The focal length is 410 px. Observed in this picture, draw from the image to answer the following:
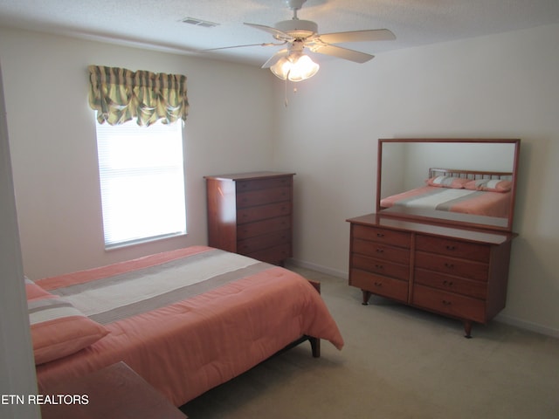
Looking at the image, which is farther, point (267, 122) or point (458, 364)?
point (267, 122)

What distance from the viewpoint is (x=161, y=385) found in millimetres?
1990

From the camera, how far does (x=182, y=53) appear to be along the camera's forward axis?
4.04 m

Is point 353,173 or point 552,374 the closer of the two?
point 552,374

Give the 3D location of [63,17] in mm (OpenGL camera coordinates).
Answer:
(-1497, 1328, -2814)

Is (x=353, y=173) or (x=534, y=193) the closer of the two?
(x=534, y=193)

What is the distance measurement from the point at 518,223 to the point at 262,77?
3.18 meters

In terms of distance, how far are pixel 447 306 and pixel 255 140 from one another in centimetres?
285

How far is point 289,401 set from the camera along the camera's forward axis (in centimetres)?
245

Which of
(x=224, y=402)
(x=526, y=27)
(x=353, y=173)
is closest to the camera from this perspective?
(x=224, y=402)

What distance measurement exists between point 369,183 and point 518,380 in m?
2.21

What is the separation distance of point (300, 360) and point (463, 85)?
8.72 feet

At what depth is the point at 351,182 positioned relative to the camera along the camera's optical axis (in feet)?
14.5

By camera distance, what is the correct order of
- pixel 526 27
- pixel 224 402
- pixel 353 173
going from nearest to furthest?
pixel 224 402 < pixel 526 27 < pixel 353 173

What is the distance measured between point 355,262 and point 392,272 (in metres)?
0.39

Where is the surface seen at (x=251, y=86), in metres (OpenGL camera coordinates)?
(-0.34, 1.45, -4.80)

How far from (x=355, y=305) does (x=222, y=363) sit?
189 cm

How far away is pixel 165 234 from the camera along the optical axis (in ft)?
13.9

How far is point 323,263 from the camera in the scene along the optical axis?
15.8 feet

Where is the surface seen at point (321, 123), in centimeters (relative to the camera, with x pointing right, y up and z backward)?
(48, 97, -458)

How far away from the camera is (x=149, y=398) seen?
4.12 feet

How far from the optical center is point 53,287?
262 cm

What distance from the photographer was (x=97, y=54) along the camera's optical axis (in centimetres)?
350
